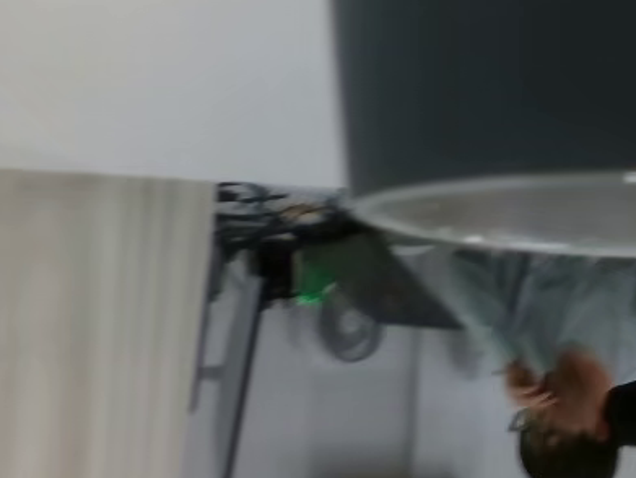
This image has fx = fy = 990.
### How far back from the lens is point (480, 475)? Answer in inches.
about 140.4 inches

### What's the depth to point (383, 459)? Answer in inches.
about 140.6 inches

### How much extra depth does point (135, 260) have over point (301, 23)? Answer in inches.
about 18.8 inches

